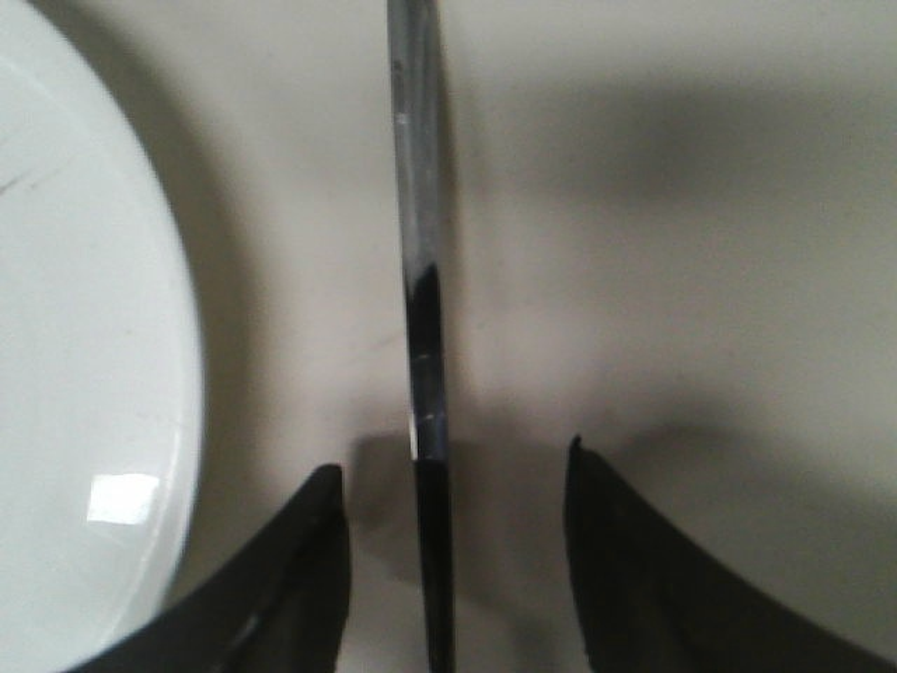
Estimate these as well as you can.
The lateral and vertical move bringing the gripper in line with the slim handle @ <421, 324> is 0.8cm to the left and 2.4cm up.
